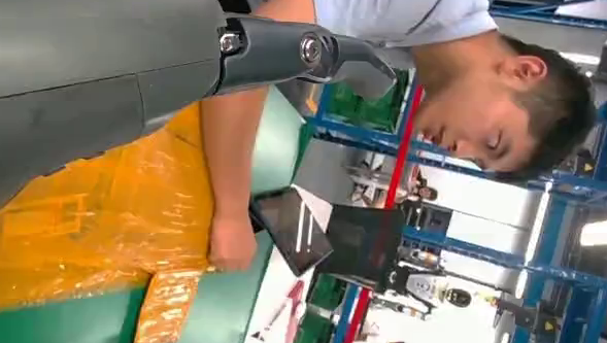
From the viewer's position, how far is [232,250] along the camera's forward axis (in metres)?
0.61

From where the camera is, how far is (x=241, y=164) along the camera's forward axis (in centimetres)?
55.9

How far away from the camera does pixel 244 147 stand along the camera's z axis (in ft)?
1.80

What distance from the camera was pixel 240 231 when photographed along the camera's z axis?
0.61 m

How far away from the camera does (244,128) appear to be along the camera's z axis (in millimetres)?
536

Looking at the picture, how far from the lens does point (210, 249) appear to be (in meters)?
0.61
